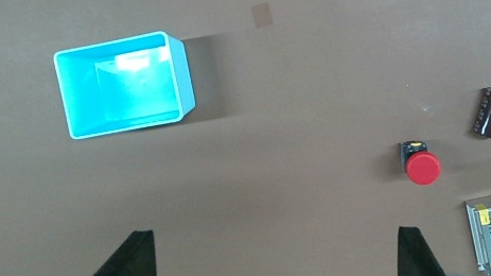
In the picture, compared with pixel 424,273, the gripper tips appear higher.
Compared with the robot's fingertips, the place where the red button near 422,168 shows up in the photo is higher.
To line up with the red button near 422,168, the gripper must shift right.
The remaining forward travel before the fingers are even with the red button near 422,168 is 30 centimetres.
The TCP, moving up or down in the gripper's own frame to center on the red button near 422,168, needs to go 6 centimetres down.
